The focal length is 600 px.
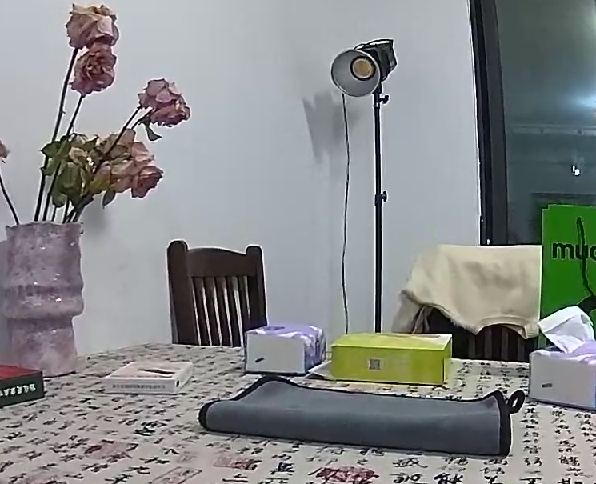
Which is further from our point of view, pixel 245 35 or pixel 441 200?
pixel 441 200

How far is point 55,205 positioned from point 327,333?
58.90 inches

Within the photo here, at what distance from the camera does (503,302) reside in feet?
5.566

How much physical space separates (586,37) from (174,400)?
2.367 metres

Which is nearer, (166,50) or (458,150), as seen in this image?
(166,50)

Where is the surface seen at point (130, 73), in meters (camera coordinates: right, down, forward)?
(-0.367, -0.388, 1.262)

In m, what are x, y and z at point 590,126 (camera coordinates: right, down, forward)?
(1.215, -0.532, 2.270)

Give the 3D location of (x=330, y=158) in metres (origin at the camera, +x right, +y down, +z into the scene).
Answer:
(0.132, -0.345, 2.413)

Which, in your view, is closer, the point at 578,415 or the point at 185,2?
the point at 578,415

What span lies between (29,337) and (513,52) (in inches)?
89.22

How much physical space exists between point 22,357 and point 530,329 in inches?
53.90

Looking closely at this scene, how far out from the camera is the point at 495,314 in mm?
1700

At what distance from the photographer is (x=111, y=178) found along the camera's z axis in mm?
871

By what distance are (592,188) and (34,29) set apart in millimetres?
2132

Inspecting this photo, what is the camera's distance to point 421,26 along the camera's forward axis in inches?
95.55

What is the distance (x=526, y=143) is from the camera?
7.796 ft

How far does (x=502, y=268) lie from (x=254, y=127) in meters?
0.864

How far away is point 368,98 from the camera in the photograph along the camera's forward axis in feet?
7.443

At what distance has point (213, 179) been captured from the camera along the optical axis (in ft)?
5.220

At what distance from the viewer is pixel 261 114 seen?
1.883m

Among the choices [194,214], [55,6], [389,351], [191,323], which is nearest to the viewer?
[389,351]

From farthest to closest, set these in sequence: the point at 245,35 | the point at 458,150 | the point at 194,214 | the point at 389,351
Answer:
1. the point at 458,150
2. the point at 245,35
3. the point at 194,214
4. the point at 389,351

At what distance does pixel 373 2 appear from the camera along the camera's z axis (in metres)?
2.494
